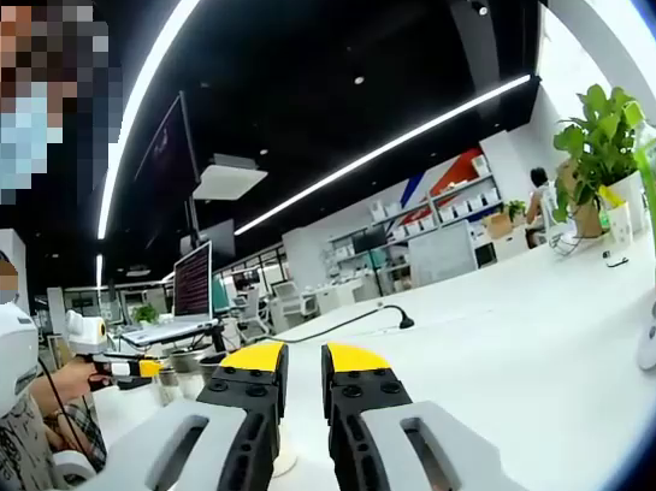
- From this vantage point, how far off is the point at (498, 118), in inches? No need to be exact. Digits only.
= 147
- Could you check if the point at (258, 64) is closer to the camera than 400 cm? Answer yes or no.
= yes
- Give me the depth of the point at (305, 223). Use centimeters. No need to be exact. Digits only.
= 575
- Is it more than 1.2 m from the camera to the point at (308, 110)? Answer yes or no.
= yes
